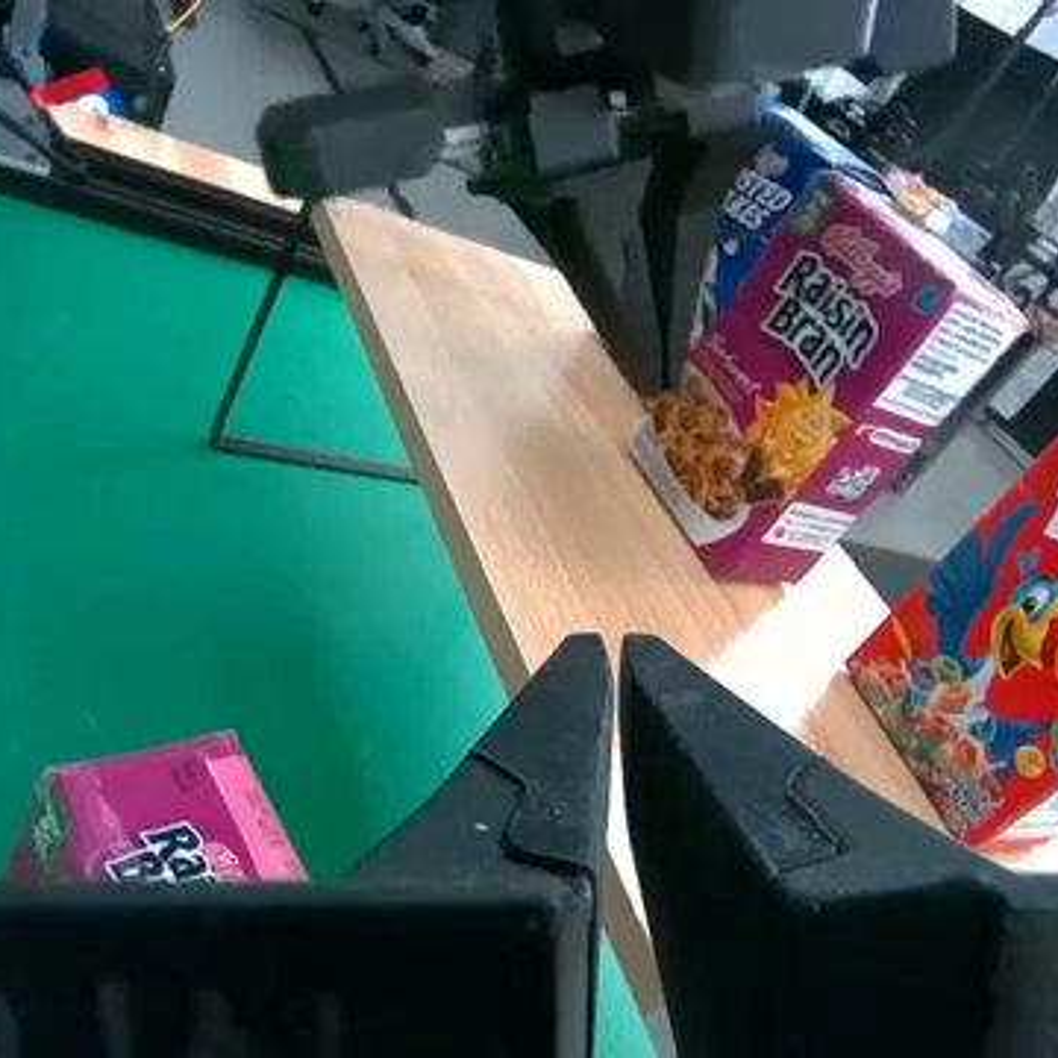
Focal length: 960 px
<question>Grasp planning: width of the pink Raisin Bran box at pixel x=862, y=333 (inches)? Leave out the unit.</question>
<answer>3.2</answer>
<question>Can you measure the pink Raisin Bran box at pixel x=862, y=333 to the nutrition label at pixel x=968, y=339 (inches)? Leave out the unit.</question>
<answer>1.2</answer>
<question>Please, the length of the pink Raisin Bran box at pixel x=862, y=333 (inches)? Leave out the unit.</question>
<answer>4.8</answer>
